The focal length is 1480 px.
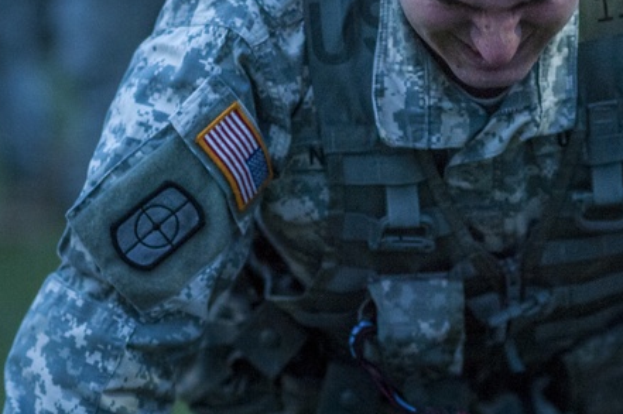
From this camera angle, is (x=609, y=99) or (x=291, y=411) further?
(x=291, y=411)

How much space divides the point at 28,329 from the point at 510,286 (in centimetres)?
85

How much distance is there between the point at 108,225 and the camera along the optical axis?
7.46 ft

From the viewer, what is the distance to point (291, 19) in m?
2.43

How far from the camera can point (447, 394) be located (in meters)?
2.77

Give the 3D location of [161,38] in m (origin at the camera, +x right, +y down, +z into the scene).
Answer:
(-0.24, -0.27, 2.39)

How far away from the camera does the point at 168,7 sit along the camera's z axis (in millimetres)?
2481

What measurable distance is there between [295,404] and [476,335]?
0.52 m

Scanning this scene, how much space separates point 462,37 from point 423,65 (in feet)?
0.55

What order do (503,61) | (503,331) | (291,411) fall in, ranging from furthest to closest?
(291,411), (503,331), (503,61)

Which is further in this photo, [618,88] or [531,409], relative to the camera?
[531,409]

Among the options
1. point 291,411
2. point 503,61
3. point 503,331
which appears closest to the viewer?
point 503,61

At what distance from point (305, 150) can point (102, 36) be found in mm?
4897

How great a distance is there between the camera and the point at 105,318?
2.29m

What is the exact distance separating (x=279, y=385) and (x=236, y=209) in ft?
2.54

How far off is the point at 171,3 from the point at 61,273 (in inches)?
18.9

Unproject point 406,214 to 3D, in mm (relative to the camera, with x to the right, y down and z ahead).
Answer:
(158, 12, 2461)

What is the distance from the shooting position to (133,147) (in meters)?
2.31

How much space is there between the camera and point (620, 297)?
2.77 metres

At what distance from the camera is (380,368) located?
2732mm

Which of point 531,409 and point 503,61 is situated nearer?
point 503,61

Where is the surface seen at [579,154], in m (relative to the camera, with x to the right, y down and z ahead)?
(0.46, -0.09, 2.49)

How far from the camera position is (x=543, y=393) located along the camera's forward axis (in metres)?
3.07
